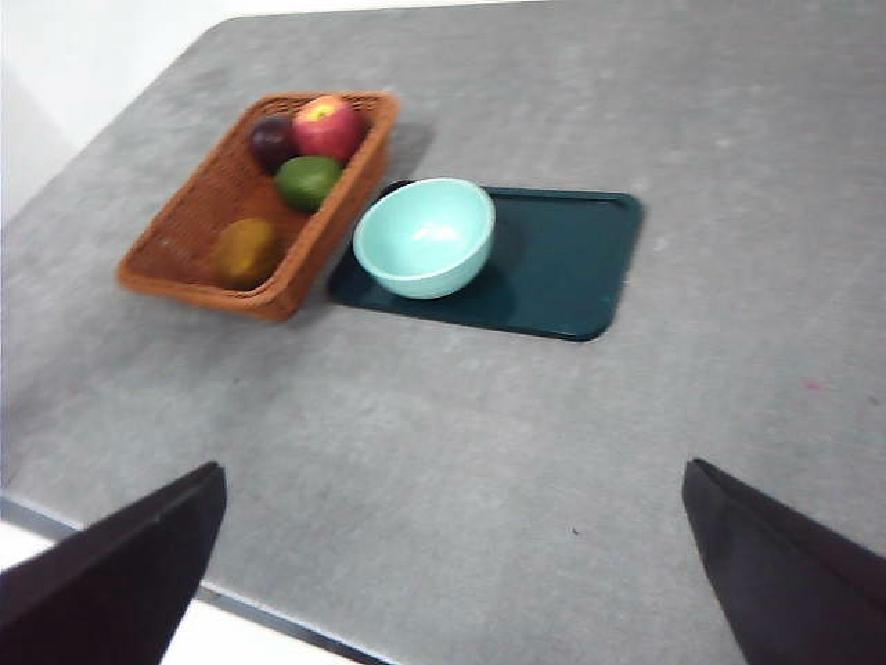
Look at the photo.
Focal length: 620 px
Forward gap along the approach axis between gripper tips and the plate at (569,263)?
Around 16.5 inches
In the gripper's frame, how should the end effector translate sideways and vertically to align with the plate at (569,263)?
3.9 inches to the right, 2.7 inches down
